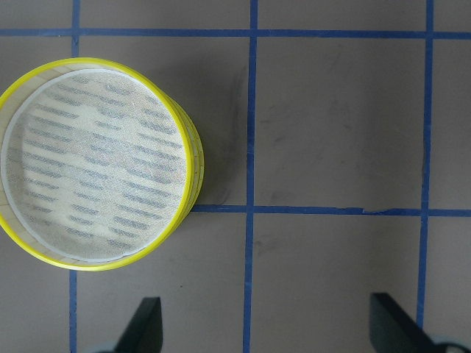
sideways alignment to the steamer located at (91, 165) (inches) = 6.9 to the left
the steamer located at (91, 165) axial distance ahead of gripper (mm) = 225
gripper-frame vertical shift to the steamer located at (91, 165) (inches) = 2.0 up
